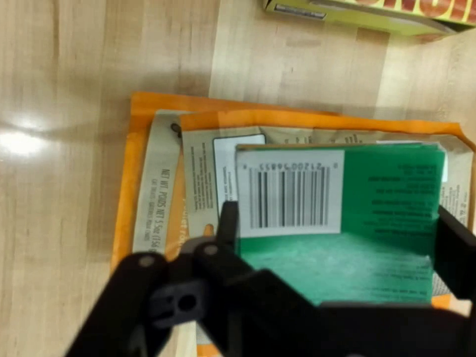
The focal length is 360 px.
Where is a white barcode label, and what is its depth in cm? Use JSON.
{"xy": [290, 179], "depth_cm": 14.5}
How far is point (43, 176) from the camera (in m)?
0.276
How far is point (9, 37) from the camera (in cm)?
25.7
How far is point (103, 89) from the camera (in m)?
0.270
